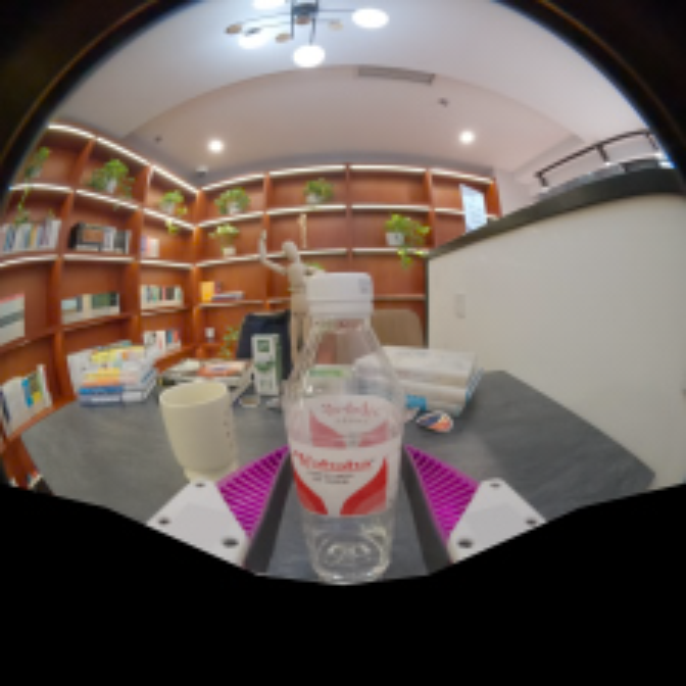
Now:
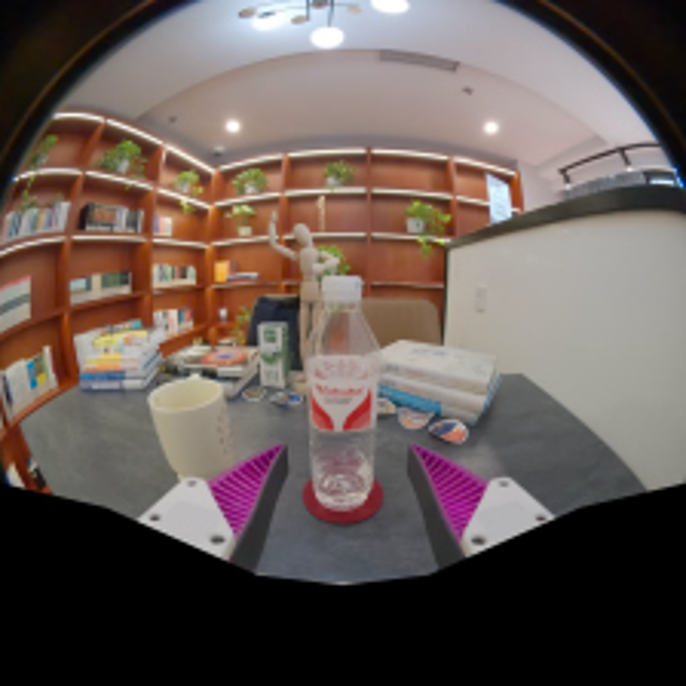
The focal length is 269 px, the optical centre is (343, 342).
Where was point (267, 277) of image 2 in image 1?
[252, 295]
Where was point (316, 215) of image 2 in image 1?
[298, 233]
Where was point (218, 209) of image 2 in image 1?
[203, 230]
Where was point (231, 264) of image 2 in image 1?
[216, 285]
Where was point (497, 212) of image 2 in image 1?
[472, 221]
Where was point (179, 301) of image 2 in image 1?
[166, 322]
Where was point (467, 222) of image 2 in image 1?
[444, 232]
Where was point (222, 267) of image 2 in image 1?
[207, 288]
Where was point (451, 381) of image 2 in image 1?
[434, 377]
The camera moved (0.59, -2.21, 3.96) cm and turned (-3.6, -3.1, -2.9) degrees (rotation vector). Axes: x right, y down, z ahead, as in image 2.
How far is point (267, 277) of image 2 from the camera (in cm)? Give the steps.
In image 1: (252, 295)
Lens distortion: small
With the camera's turn undone = (252, 295) rotated by (3.6, 3.1, 2.9) degrees = (270, 274)
Disparity in x = 270 − 267 = 3 px, too small to triangulate
Depth by eye ≈ 252.5 cm
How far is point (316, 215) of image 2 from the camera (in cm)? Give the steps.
In image 1: (298, 233)
Lens distortion: too large to triangulate
Depth by eye ≈ 232.3 cm
